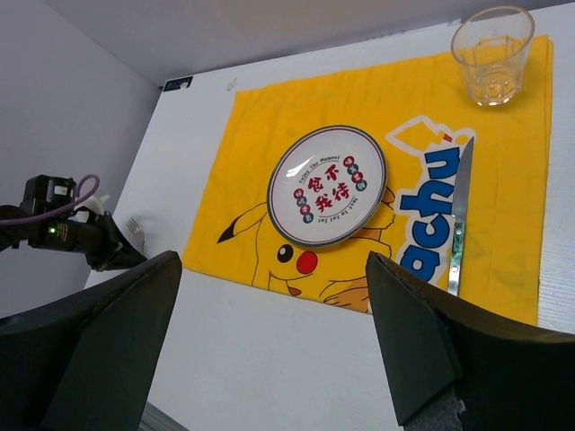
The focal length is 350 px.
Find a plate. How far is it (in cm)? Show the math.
Location: (328, 181)
Edge pixels: (285, 236), (369, 135)
Size in pixels = √((369 − 285)² + (236 − 135)²) = 131 px
Real size ≈ 19.7 cm
Depth = focal length × real size / size in pixels = 350 × 19.7 / 131 = 52.6 cm
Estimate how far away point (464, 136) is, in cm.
46.3
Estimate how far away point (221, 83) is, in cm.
80.0
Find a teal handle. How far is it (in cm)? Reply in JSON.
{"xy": [460, 224], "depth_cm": 42.8}
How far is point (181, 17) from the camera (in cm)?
70.0
